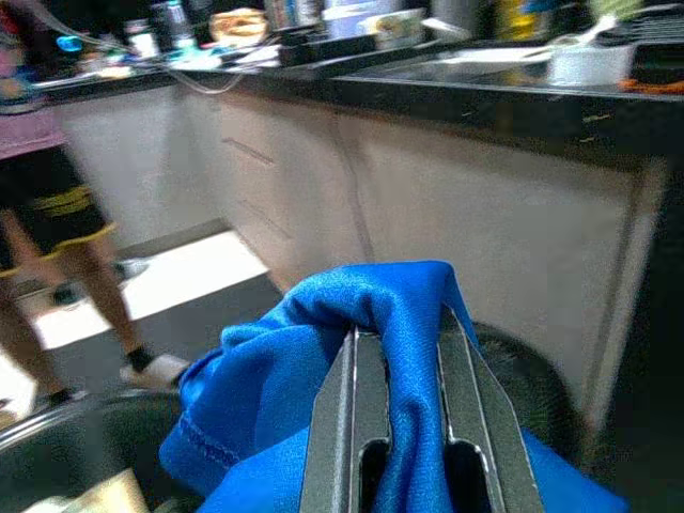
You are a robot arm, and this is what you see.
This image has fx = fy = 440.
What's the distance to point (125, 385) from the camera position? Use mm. 1203 millimeters from the camera.
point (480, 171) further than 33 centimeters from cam Yes.
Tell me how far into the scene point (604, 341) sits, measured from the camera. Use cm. That's 41 centimeters.
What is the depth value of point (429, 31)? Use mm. I'd say 1120 millimeters.
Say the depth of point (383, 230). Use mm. 748 millimeters from the camera.
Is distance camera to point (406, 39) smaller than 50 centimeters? No.
